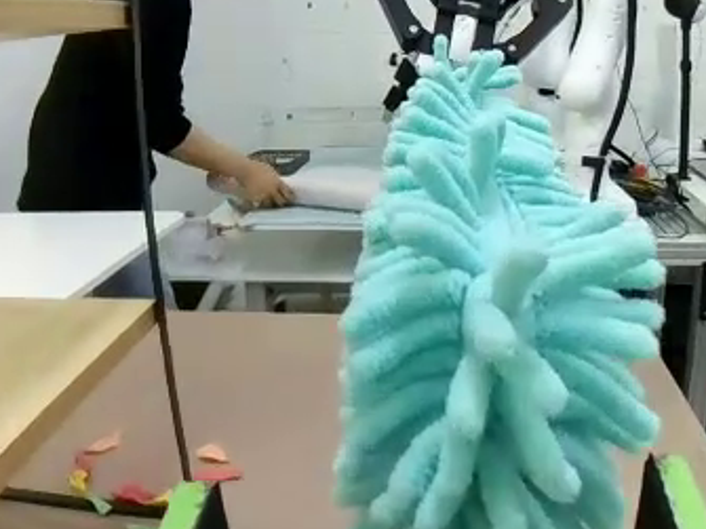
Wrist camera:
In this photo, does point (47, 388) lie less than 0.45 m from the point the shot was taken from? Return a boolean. True
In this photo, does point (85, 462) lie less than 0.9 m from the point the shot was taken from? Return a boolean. True
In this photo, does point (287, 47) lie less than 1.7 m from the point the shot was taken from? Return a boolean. False
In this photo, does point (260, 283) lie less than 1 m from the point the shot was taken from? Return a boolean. False
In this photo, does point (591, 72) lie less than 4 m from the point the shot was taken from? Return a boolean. True
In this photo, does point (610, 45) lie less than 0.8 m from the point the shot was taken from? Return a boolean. False
